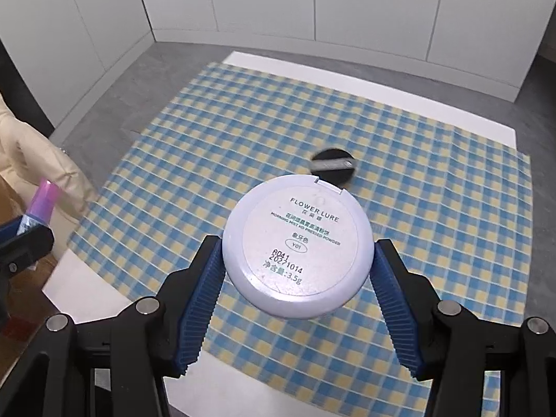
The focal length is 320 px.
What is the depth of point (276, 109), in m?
0.491
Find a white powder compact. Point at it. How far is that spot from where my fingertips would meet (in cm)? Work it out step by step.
Where the fingertips would meet: pixel (296, 249), depth ≈ 12.9 cm
White powder compact: pixel (297, 238), depth ≈ 11.2 cm
Forward = object depth − fingertip depth = 11.2 − 12.9 = -1.7 cm
Right of the fingertips ≈ 0.0 cm
Down from the fingertips ≈ -0.9 cm
Distance = √(forward² + right² + down²) = √((-1.7)² + 0.0² + (-0.9)²) = 1.9 cm
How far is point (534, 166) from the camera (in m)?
0.938
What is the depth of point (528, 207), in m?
0.358
